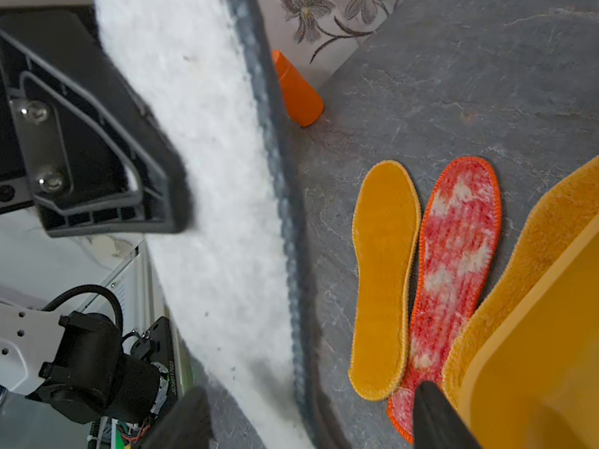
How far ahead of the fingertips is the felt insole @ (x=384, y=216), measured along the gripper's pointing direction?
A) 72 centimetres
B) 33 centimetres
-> B
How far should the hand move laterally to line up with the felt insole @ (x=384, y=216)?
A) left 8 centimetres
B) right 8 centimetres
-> B
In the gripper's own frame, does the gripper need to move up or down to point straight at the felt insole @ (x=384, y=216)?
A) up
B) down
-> B
